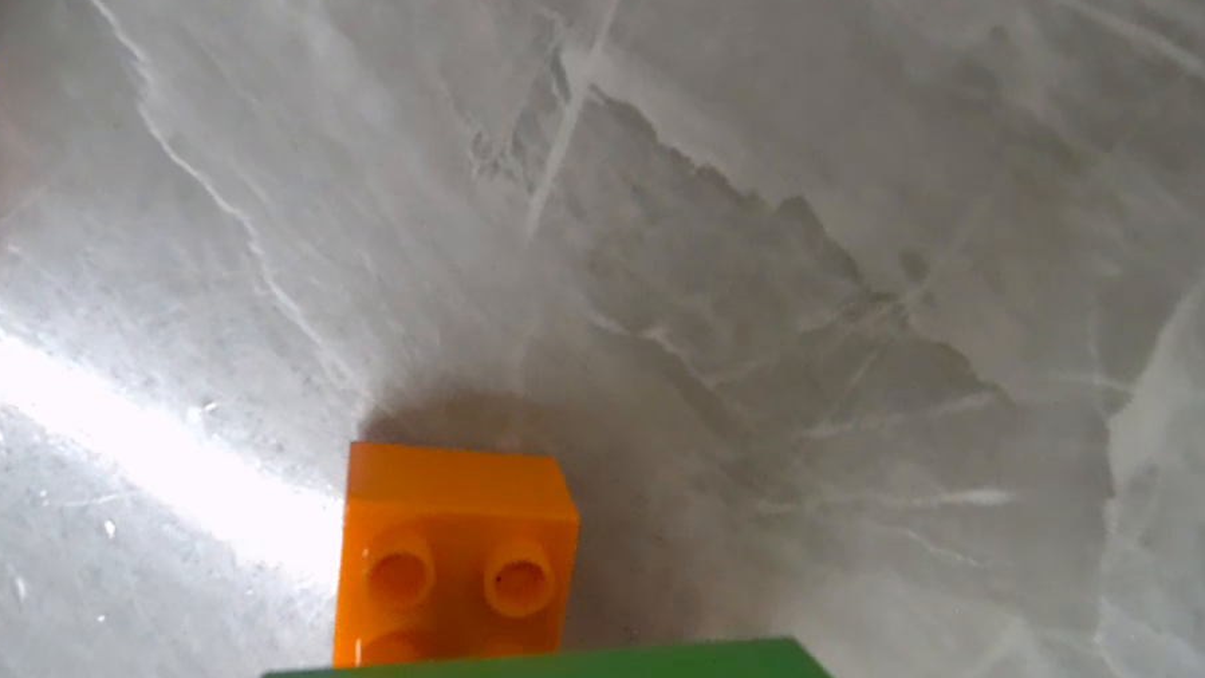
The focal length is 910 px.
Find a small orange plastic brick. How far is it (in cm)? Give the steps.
Position in the image: (457, 520)
Opposite edges: (343, 553), (572, 573)
Size in the image = sqrt((572 - 343)^2 + (573 - 553)^2) = 230 px
Actual size ≈ 3.1 cm
Depth = focal length * actual size / size in the image = 910 * 3.1 / 230 = 12.3 cm
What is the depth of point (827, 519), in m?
0.14
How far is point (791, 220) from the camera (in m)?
0.13
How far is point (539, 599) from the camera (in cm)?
12.0
